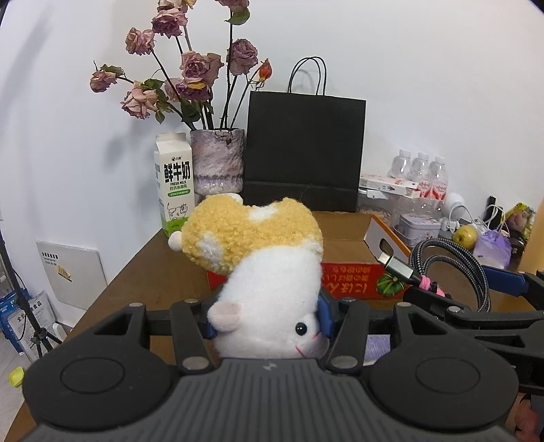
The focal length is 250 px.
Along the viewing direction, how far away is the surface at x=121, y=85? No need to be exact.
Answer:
57 centimeters
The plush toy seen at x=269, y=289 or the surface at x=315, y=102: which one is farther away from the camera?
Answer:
the surface at x=315, y=102
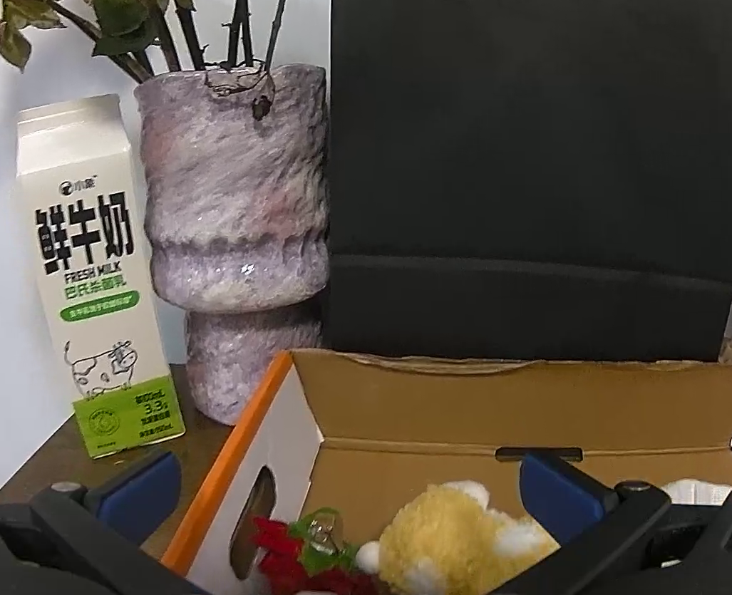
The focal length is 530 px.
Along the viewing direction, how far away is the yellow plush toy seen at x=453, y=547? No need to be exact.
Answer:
20 centimeters
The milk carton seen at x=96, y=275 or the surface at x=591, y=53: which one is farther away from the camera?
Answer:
the milk carton seen at x=96, y=275
